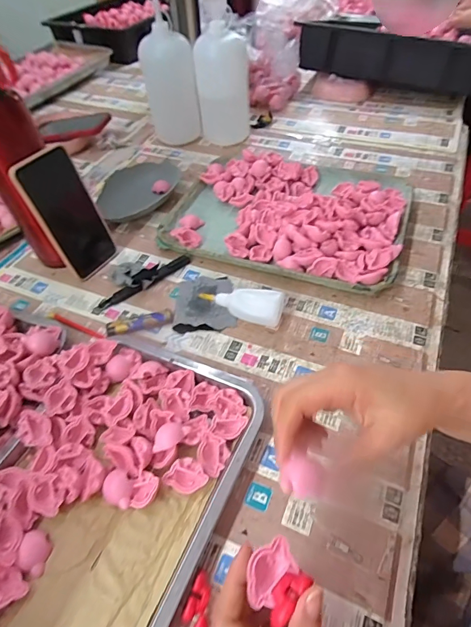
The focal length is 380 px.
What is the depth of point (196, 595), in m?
0.275
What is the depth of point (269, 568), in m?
0.211
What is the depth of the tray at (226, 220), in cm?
55.9
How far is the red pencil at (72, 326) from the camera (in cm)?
46.9
